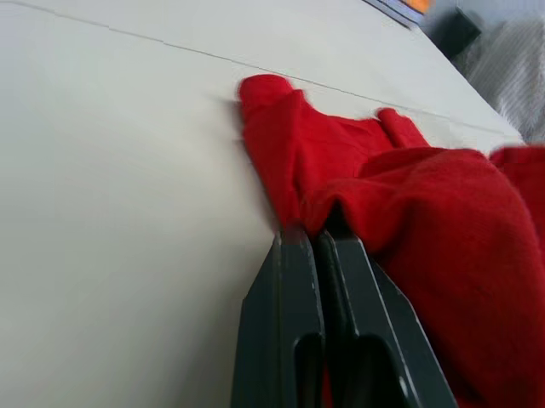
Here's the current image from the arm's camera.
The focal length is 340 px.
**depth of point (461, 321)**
In this image, the depth of point (461, 321) is roughly 0.069 m.

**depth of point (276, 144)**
In this image, the depth of point (276, 144) is roughly 0.125 m.

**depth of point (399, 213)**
In this image, the depth of point (399, 213) is roughly 0.079 m.

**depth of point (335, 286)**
In this image, the depth of point (335, 286) is roughly 0.063 m.

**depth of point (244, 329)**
In this image, the depth of point (244, 329) is roughly 0.061 m.

